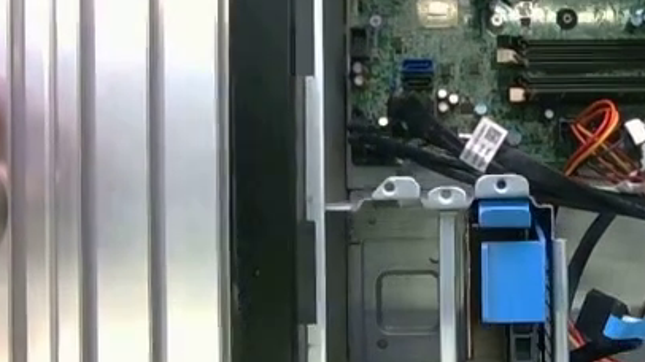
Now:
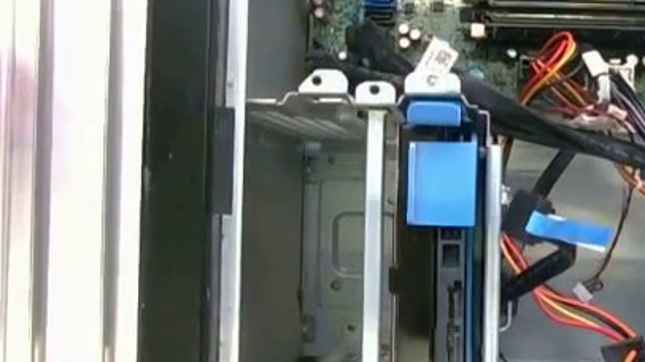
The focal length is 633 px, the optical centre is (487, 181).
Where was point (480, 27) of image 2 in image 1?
[519, 92]
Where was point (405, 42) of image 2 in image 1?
[444, 106]
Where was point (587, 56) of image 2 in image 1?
[629, 124]
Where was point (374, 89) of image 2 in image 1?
[445, 193]
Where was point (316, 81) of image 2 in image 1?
[389, 188]
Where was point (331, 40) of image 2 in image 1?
[370, 105]
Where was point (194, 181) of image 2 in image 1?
[282, 297]
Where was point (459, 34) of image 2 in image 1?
[496, 95]
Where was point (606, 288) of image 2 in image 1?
out of view
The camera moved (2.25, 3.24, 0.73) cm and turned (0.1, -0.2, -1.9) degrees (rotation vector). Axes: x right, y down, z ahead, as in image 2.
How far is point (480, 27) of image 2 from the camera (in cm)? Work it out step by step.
Match in image 1: (519, 92)
Lens distortion: small
Without the rotation = (519, 92) rotated by (-0.1, 0.2, 1.9) degrees = (524, 94)
Parallax in y = 94 - 27 = 67 px
Pixels from centre = 94 - 181 = -87 px
Depth = (focal length * move down - pixels from centre * move ahead) / parallax = (633 * 3.24 - (-87) * 0.73) / 67 = (2050.92 - (-63.51)) / 67 = 2114.43 / 67 = 31.6 cm
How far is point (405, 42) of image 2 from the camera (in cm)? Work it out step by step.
Match in image 1: (444, 106)
Lens distortion: small
Without the rotation = (444, 106) rotated by (-0.1, 0.2, 1.9) degrees = (449, 106)
Parallax in y = 106 - 42 = 64 px
Pixels from centre = 106 - 181 = -75 px
Depth = (focal length * move down - pixels from centre * move ahead) / parallax = (633 * 3.24 - (-75) * 0.73) / 64 = (2050.92 - (-54.75)) / 64 = 2105.67 / 64 = 32.9 cm
